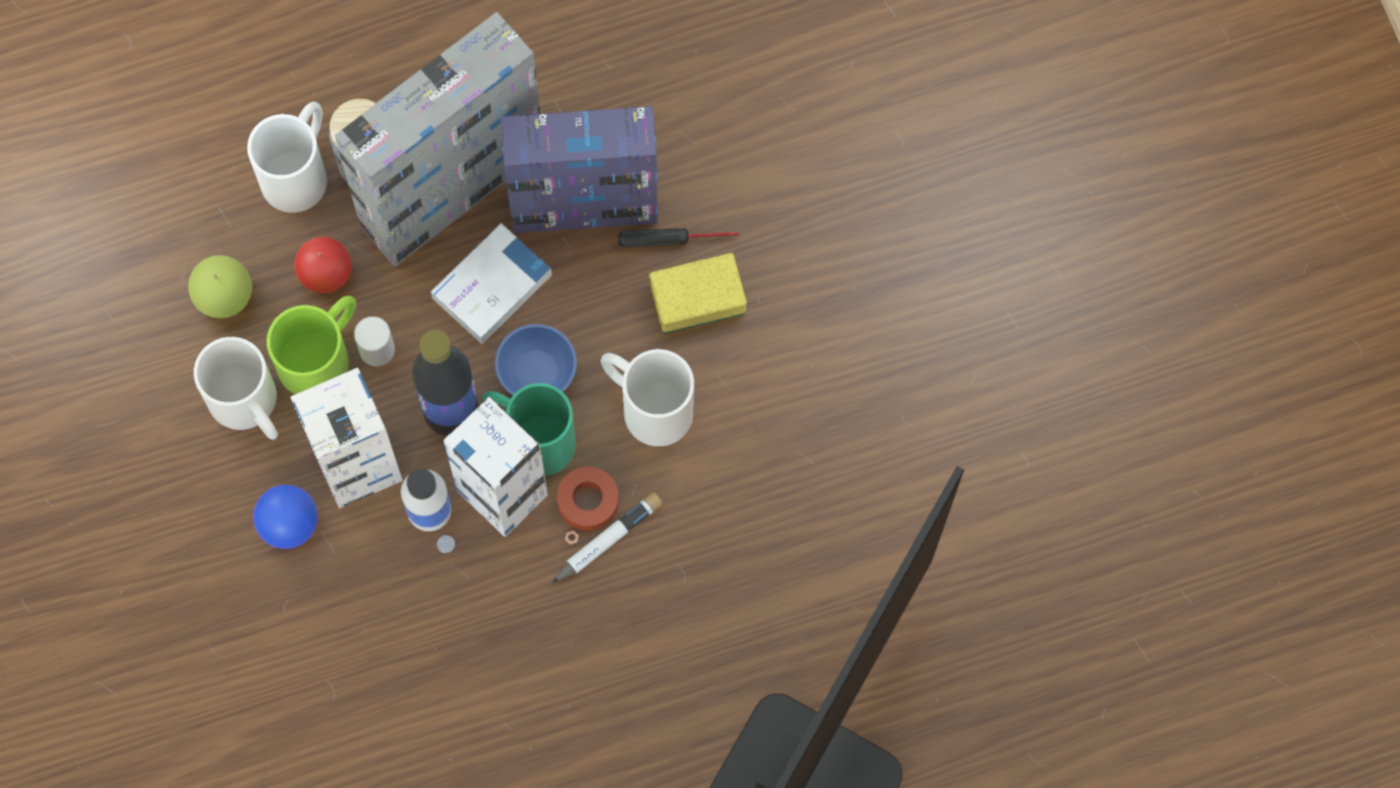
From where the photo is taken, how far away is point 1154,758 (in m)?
3.13

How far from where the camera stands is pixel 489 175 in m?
3.26

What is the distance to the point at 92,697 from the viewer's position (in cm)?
314.2

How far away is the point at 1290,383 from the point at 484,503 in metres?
0.88

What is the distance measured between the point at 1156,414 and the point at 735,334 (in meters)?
0.46

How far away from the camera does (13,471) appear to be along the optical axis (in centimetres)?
321.1

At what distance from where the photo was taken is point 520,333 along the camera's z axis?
323.5 centimetres

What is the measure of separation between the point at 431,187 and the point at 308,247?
166 millimetres

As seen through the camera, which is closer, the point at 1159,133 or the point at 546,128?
the point at 546,128

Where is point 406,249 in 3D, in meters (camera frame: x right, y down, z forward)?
(-0.317, -0.156, 3.261)

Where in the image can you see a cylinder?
(374,341)

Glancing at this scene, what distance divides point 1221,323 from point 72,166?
126.6cm

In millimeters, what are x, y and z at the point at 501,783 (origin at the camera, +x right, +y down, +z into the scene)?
(-205, 403, 3120)

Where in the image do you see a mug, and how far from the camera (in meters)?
(309, 345), 3.250 meters

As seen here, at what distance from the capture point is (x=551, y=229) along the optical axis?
10.794 feet

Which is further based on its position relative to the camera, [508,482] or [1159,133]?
[1159,133]

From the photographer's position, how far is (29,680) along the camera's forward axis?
3147 millimetres

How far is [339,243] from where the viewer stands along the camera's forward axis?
10.647ft
